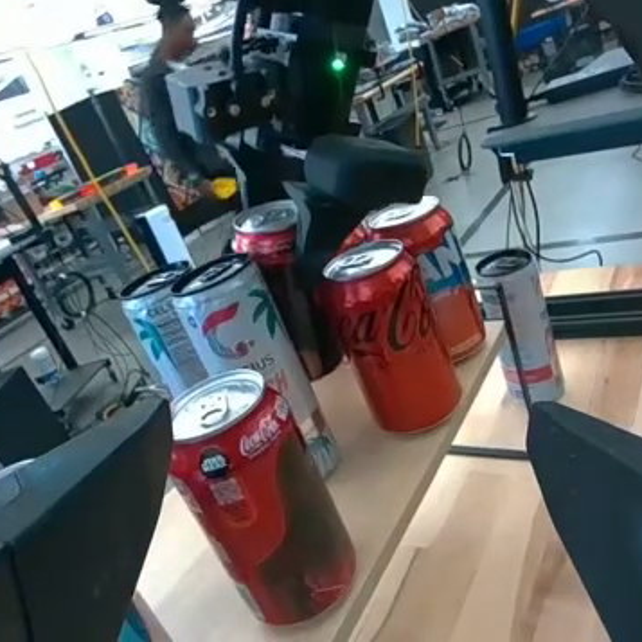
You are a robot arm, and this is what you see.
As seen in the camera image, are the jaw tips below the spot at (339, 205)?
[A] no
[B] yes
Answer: [B] yes
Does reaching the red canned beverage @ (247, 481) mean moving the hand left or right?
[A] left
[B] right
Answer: [A] left
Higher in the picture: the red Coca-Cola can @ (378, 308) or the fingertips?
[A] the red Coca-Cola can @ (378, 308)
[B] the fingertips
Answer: [A] the red Coca-Cola can @ (378, 308)
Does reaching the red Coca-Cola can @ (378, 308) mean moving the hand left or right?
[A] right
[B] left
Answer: [A] right
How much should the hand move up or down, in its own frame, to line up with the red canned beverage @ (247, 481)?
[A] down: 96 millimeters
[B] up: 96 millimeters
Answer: [A] down: 96 millimeters
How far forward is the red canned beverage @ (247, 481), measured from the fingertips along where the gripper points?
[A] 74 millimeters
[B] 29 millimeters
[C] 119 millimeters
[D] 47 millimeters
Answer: [C] 119 millimeters
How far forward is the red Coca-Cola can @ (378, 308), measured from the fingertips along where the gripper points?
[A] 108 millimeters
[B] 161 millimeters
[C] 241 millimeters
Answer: [C] 241 millimeters
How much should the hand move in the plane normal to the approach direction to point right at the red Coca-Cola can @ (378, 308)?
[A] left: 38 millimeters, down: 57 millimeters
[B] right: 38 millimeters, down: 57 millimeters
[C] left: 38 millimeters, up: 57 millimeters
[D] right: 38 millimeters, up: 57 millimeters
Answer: [B] right: 38 millimeters, down: 57 millimeters
